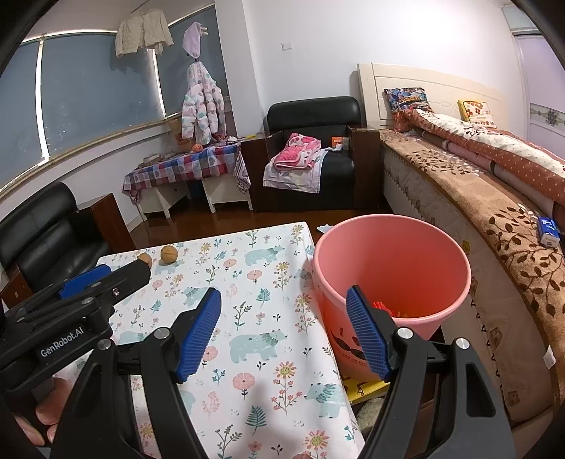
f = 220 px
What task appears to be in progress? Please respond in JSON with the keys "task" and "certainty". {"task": "The gripper is held open over a patterned table, possibly to pick up or move an object, but it is not holding anything visible.", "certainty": "low"}
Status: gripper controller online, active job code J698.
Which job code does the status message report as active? Job code J698.
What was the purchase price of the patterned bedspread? The price of the bedspread cannot be determined from the photo.
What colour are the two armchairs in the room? The armchairs are black.
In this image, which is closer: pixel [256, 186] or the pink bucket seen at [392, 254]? I'd say the pink bucket seen at [392, 254].
